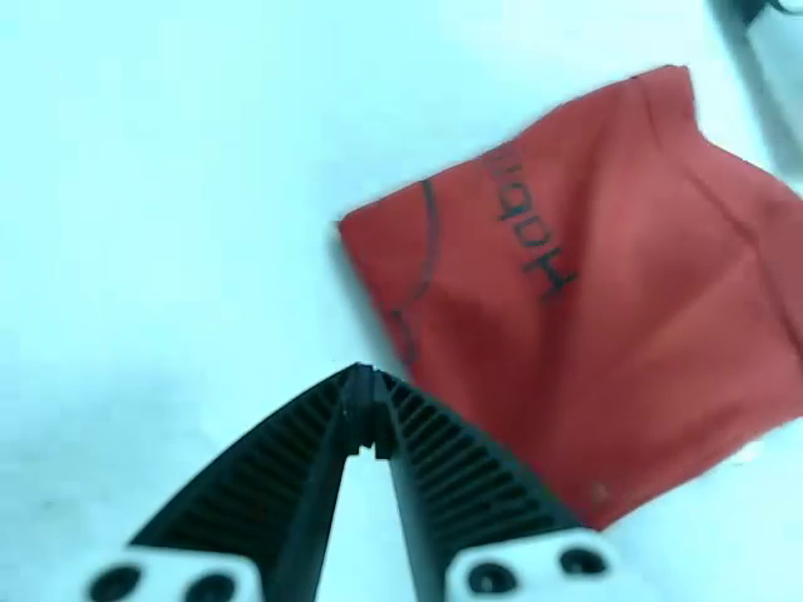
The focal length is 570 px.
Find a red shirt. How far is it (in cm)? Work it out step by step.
Position in the image: (590, 315)
Endpoints: (525, 130), (699, 473)
Size in pixels = √((699 − 525)² + (473 − 130)²) = 385 px
Real size ≈ 14.2 cm
Distance = focal length × real size ÷ size in pixels = 570 × 14.2 ÷ 385 = 21.0 cm
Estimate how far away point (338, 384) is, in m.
0.126
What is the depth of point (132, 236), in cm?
23.1
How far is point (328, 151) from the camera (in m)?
0.243
